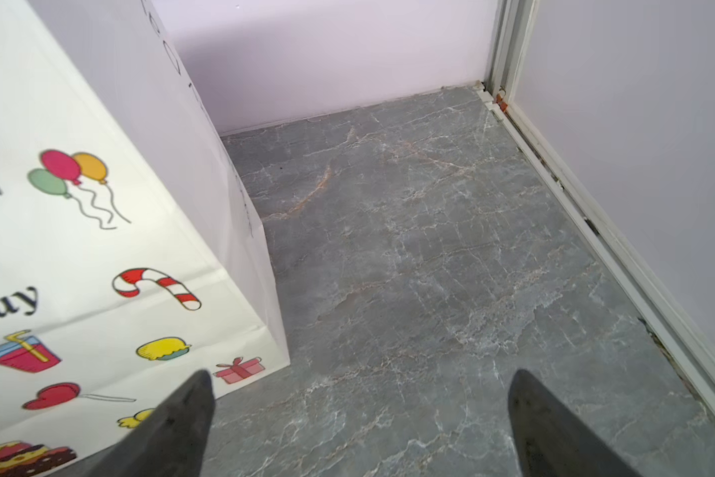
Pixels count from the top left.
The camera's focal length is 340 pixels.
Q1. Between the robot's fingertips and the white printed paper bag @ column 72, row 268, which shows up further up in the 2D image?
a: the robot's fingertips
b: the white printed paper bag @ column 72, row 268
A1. b

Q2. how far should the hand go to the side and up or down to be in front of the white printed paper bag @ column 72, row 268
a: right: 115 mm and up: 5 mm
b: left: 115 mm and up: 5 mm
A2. b

